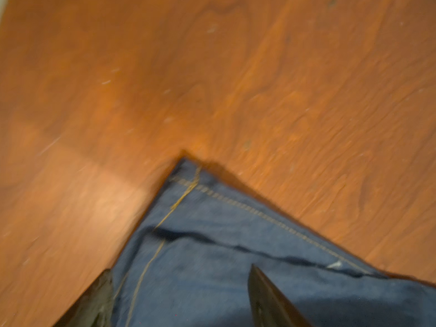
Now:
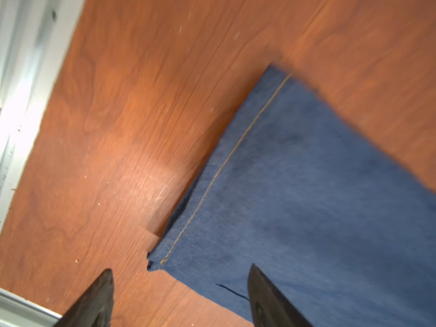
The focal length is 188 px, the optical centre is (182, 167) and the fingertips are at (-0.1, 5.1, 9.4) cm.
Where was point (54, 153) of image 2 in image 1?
out of view
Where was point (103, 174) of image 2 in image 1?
[28, 231]
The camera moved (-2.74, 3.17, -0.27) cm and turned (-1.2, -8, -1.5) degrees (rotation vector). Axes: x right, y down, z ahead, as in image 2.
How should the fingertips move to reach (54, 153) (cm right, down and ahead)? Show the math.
In image 1: out of view, so can't triangulate
Estimated depth ~ 14.8 cm
Right of the camera = (x - centre x) * depth / focal length = (54 - 182) * 14.8 / 188 = -10.1 cm
Down from the camera = (y - centre y) * depth / focal length = (153 - 167) * 14.8 / 188 = -1.1 cm
From the fingertips = (right, down, depth) - fingertips = (-10.1, -1.1, 14.8) - (-0.1, 5.1, 9.4) = (-10.0, -6.2, 5.4) cm
Between the fingers? no
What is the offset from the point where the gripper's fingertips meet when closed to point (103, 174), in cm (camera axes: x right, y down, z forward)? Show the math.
In image 1: (28, 231)
Lens distortion: small, but non-square pixels can throw off triangulation
Estimated depth ~ 15.2 cm
Right of the camera = (x - centre x) * depth / focal length = (103 - 182) * 15.2 / 188 = -6.4 cm
Down from the camera = (y - centre y) * depth / focal length = (174 - 167) * 15.2 / 188 = 0.6 cm
From the fingertips = (right, down, depth) - fingertips = (-6.4, 0.6, 15.2) - (-0.1, 5.1, 9.4) = (-6.3, -4.5, 5.8) cm
Between the fingers? no
